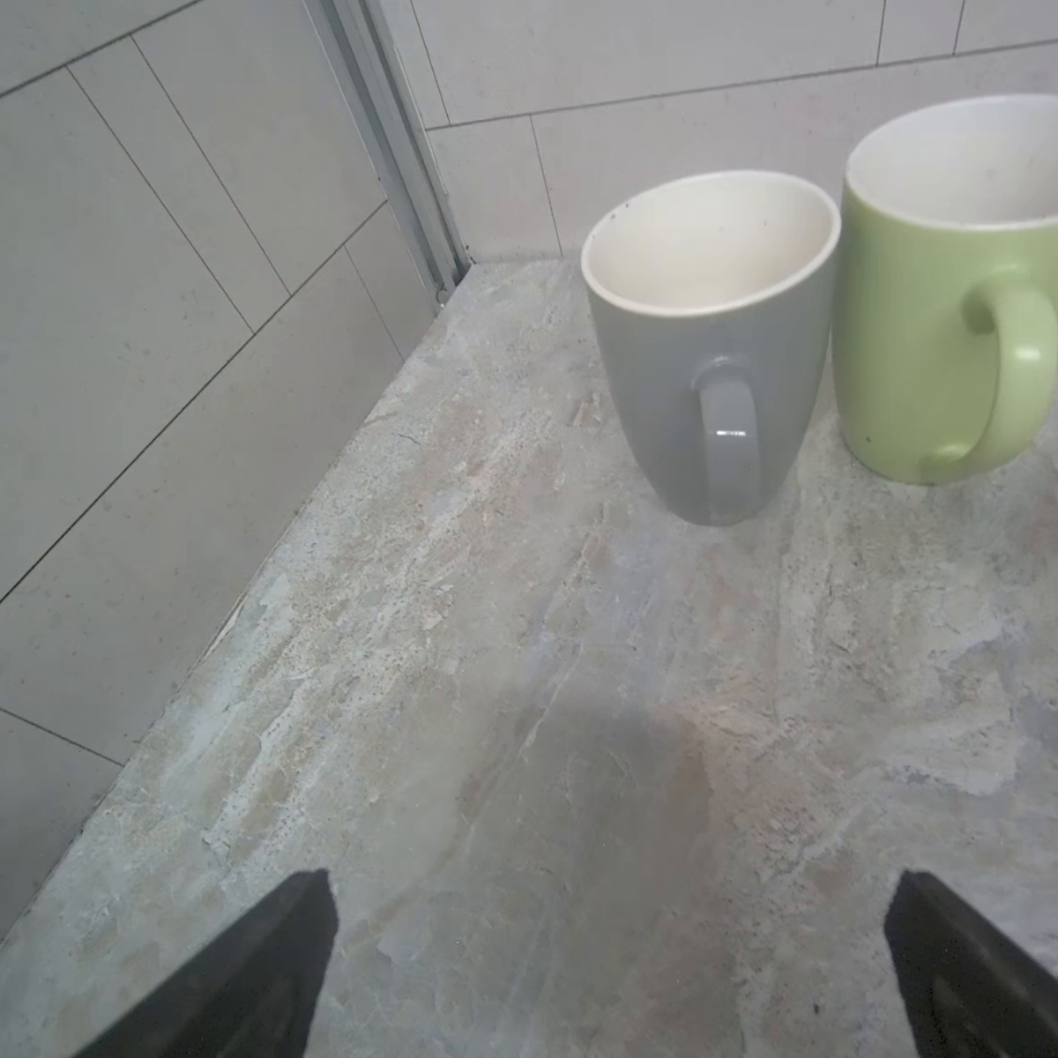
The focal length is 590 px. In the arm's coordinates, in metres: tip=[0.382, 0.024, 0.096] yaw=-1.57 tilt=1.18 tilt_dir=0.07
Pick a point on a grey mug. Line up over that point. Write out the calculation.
Grey mug: pixel (709, 366)
Going straight down, the gripper lands at: (672, 971)
Error right in the image ≈ 0.030 m
Error up in the image ≈ 0.127 m
Image right, in the arm's axes = (cos(yaw), sin(yaw)) = (cos(-1.57), sin(-1.57)) = (0.001, -1.000)
Image up, in the arm's axes = (-sin(yaw), cos(yaw)) = (1.000, 0.001)
Move = error right * image right + error up * image up = 0.030 * (0.001, -1.000) + 0.127 * (1.000, 0.001) = (0.127, -0.030) m
New position = tip + move = (0.382, 0.024) + (0.127, -0.030) = (0.509, -0.006) m
Length of the move = sqrt(0.127^2 + (-0.030)^2) = 0.130 m
Lined up before the move (within 0.02 m)? 0.130 >= 0.02, so no
